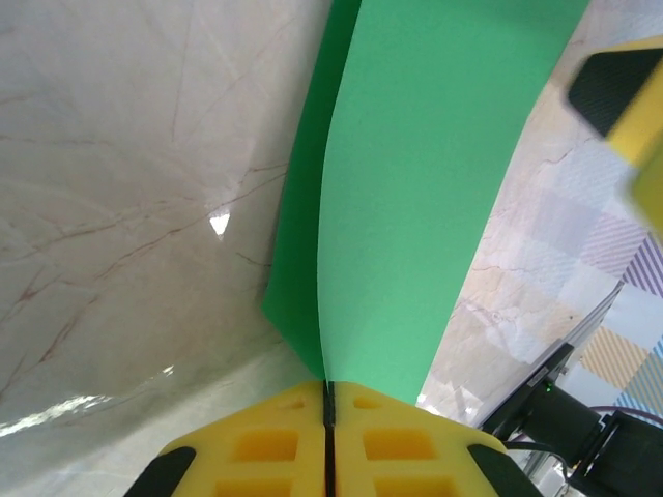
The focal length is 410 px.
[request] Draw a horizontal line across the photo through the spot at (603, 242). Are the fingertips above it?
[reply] No.
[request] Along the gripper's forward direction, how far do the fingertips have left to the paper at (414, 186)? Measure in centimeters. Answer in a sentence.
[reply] Projected onto the approach axis, the distance from the fingertips to the paper at (414, 186) comes to 3.5 cm.
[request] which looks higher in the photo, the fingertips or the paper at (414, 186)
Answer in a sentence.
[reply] In the photo, the paper at (414, 186) appears higher than the fingertips.
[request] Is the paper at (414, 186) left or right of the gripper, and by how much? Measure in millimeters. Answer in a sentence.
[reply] Compared with the fingertips, the paper at (414, 186) sits off to the side by 23 mm right.
